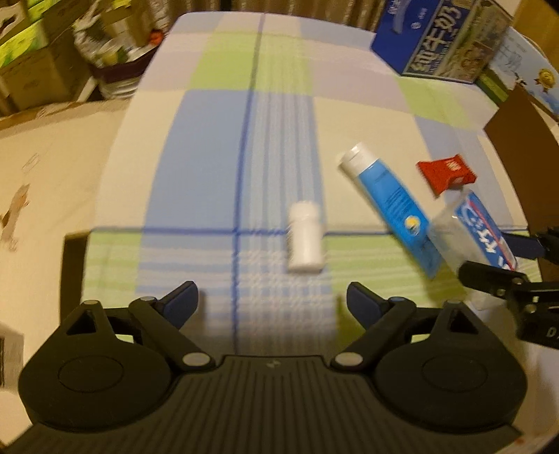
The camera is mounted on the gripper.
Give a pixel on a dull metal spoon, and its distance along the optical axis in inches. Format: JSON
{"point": null, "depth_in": null}
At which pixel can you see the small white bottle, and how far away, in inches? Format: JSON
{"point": [305, 241], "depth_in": 7.1}
